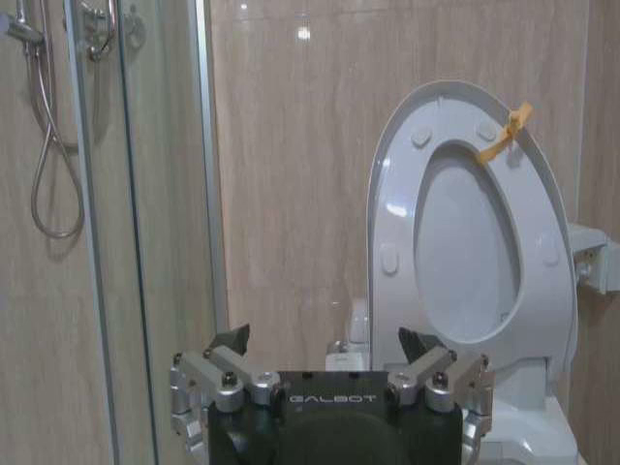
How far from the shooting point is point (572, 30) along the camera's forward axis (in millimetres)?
881

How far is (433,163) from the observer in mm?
651

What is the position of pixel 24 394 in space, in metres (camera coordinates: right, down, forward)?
(-0.962, 0.383, 1.029)

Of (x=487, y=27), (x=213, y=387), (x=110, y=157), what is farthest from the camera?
(x=487, y=27)

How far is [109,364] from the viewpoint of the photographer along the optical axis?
1.713 feet

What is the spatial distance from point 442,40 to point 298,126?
0.444 metres

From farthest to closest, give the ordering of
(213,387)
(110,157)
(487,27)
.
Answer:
(487,27), (110,157), (213,387)

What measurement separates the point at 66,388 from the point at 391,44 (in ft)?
4.292

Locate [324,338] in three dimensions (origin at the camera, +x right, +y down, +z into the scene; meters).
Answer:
(0.023, 0.231, 0.976)

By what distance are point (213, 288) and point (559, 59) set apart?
111.5cm

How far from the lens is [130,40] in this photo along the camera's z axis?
605 millimetres

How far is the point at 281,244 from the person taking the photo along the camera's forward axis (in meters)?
0.955

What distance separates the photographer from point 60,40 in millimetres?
896

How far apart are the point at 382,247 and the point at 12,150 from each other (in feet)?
3.770

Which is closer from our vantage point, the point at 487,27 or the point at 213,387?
the point at 213,387

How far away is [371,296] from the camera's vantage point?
601 mm

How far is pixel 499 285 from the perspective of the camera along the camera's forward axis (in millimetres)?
644

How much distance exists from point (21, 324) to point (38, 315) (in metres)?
0.059

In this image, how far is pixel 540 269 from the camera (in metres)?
0.582

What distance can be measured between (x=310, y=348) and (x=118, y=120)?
677mm

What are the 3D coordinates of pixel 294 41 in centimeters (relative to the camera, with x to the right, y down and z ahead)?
(-6.5, -42.4, 89.8)

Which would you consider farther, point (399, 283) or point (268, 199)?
point (268, 199)

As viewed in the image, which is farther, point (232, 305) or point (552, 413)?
point (232, 305)
